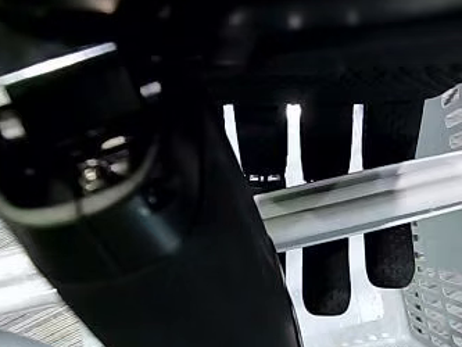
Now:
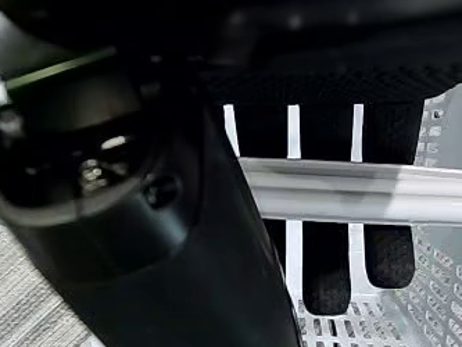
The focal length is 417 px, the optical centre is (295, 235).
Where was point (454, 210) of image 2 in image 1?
moved
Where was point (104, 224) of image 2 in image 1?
on the gripper
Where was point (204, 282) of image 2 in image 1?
on the gripper
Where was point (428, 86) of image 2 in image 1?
on the gripper
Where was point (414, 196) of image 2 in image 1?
moved
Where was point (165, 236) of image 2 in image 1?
on the gripper
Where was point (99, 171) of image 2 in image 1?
on the gripper
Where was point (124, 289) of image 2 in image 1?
on the gripper
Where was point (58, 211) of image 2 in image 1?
on the gripper
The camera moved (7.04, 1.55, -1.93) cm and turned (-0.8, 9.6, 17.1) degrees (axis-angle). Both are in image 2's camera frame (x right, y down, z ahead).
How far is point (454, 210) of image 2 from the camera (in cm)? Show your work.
Same point in image 1: it moved, so can't triangulate
Depth ≈ 10.4 cm
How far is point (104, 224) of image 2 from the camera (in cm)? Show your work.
Same point in image 1: it moves with the camera, so can't triangulate
Depth ≈ 5.5 cm
